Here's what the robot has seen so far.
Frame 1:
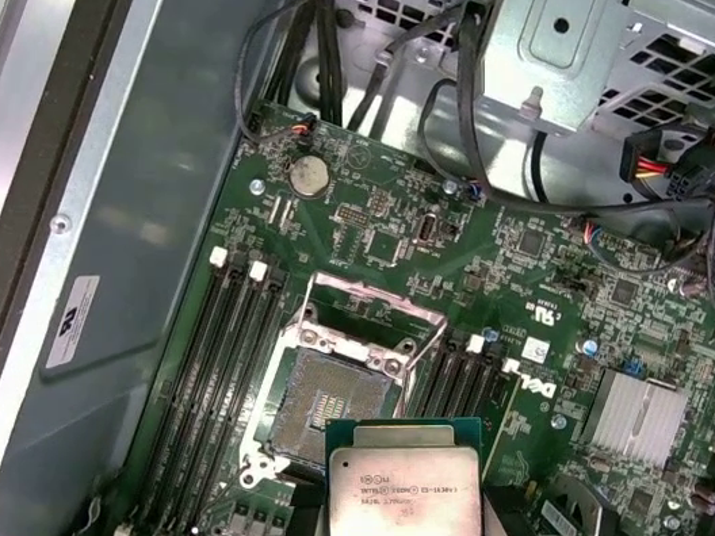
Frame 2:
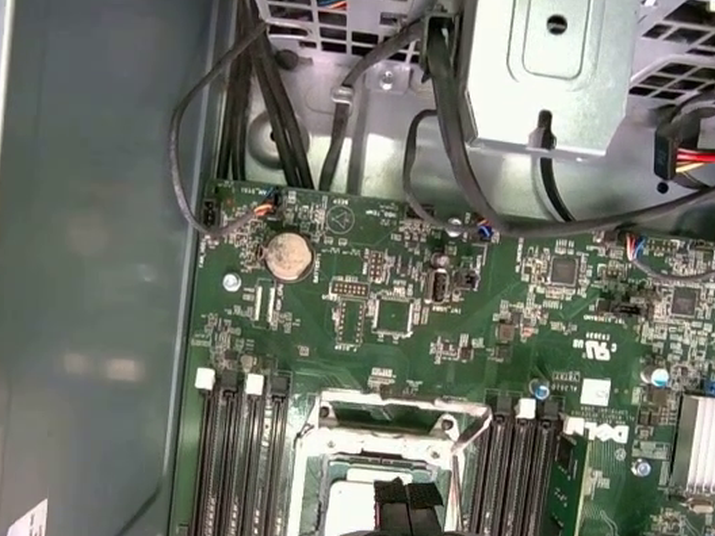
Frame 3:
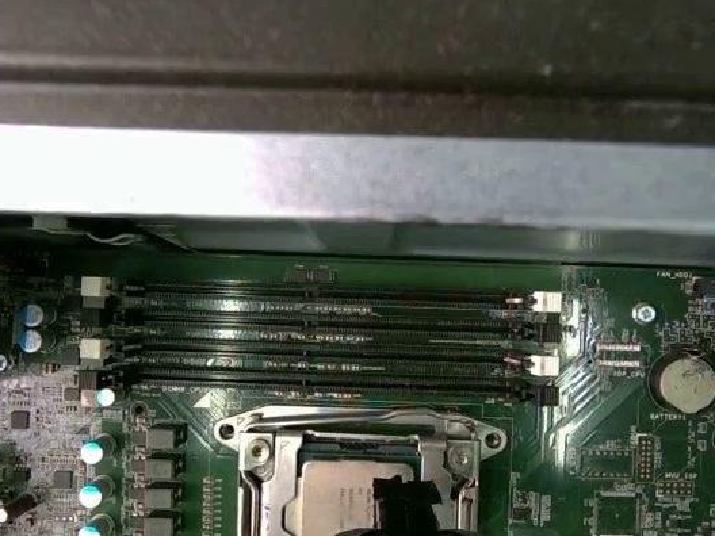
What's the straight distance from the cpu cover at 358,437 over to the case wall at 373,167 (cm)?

15.8 cm

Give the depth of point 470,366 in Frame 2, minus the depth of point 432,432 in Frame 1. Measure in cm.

8.8 cm

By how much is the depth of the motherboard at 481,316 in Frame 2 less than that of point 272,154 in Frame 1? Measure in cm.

4.4 cm

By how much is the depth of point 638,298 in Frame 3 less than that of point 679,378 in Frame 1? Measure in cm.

10.1 cm

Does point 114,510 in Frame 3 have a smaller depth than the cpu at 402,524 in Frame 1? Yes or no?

no

